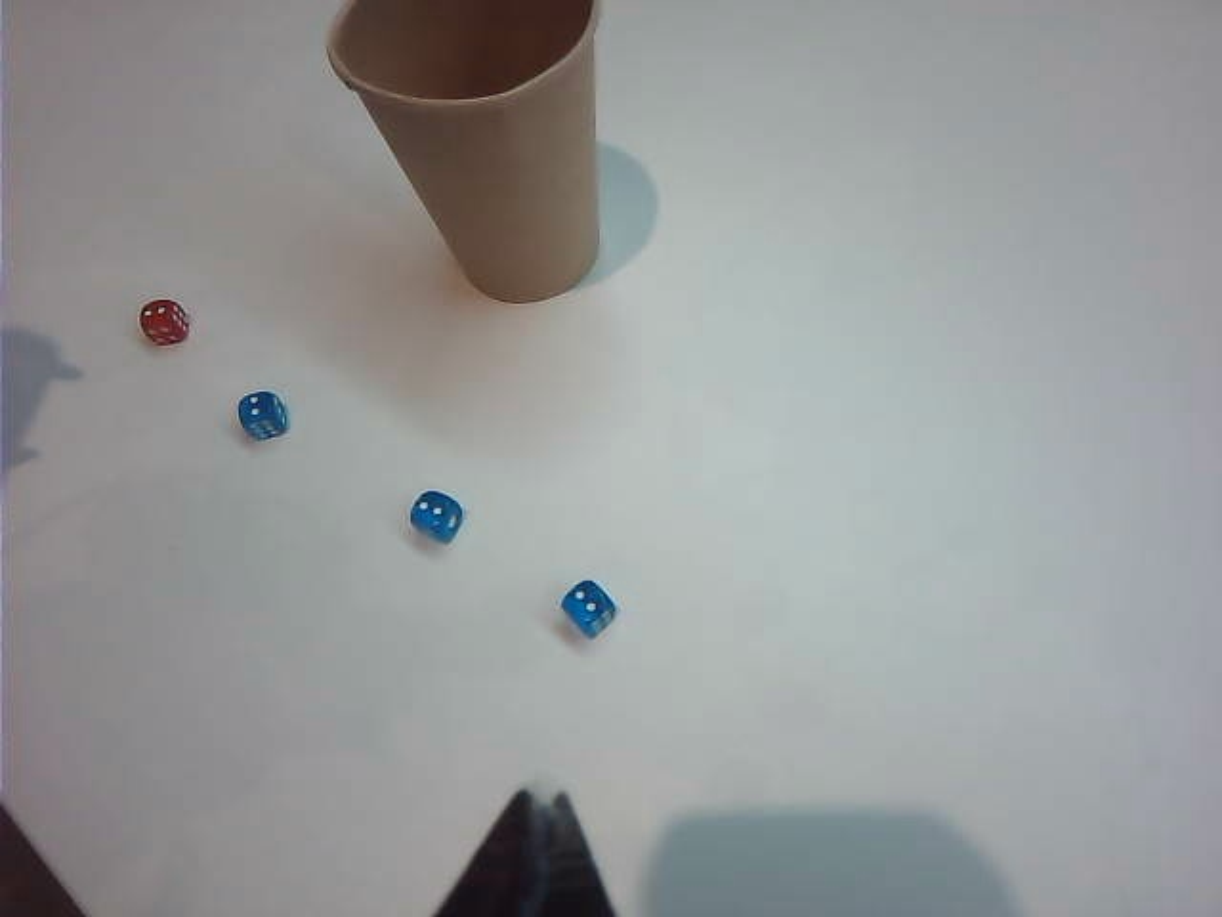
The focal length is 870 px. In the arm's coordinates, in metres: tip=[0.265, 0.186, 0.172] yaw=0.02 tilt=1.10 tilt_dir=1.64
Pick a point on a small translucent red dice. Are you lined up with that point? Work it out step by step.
Small translucent red dice: at (163, 319)
Where the gripper would land if lowered vertically: (639, 904)
Error right in the picture ≈ -0.169 m
Error up in the picture ≈ 0.181 m
Picture right, in the arm's axes = (cos(yaw), sin(yaw)) = (cos(0.02), sin(0.02)) = (1.000, 0.020)
Picture up, in the arm's axes = (-sin(yaw), cos(yaw)) = (-0.020, 1.000)
Move = error right × picture right + error up × picture up = -0.169 × (1.000, 0.020) + 0.181 × (-0.020, 1.000) = (-0.173, 0.178) m
New position = tip + move = (0.265, 0.186) + (-0.173, 0.178) = (0.092, 0.364) m
Length of the move = √((-0.173)² + 0.178²) = 0.248 m
Lined up (within 0.02 m)? 0.248 ≥ 0.02, so no
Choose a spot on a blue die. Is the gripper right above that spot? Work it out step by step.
Blue die: at (587, 606)
Where the gripper would land if lowered vertically: (639, 904)
Error right in the picture ≈ -0.014 m
Error up in the picture ≈ 0.072 m
Picture right, in the arm's axes = (cos(yaw), sin(yaw)) = (cos(0.02), sin(0.02)) = (1.000, 0.020)
Picture up, in the arm's axes = (-sin(yaw), cos(yaw)) = (-0.020, 1.000)
Move = error right × picture right + error up × picture up = -0.014 × (1.000, 0.020) + 0.072 × (-0.020, 1.000) = (-0.015, 0.072) m
New position = tip + move = (0.265, 0.186) + (-0.015, 0.072) = (0.250, 0.258) m
Length of the move = √((-0.015)² + 0.072²) = 0.074 m
Lined up (within 0.02 m)? 0.074 ≥ 0.02, so no
